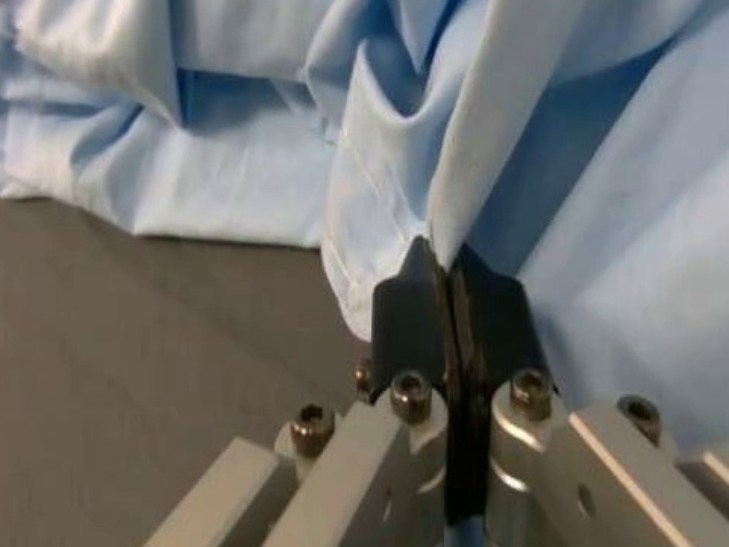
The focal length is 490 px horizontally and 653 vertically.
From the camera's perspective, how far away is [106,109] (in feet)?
0.79

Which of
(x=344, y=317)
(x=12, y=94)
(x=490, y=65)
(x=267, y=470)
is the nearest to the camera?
(x=267, y=470)

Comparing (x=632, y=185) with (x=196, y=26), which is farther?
(x=196, y=26)

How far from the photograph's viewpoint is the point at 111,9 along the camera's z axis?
19.6 centimetres

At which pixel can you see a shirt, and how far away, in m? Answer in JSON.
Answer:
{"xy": [638, 179], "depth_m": 0.118}

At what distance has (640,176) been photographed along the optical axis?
0.12 metres

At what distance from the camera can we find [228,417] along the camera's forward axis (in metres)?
0.19

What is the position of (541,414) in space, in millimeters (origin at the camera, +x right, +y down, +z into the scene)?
(32, 19, 87)

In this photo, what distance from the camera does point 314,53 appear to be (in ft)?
0.53

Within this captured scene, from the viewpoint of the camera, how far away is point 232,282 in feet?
0.69

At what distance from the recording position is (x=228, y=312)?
0.676 ft

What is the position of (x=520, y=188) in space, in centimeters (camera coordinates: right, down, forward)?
(4.6, -1.9, 14.1)

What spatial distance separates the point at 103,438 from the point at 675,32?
0.770ft

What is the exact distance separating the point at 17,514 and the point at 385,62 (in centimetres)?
22.3

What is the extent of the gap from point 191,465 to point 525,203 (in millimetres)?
143

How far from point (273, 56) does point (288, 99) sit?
0.057 ft

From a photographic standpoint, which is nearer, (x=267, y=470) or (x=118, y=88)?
(x=267, y=470)

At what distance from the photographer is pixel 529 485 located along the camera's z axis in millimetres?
86
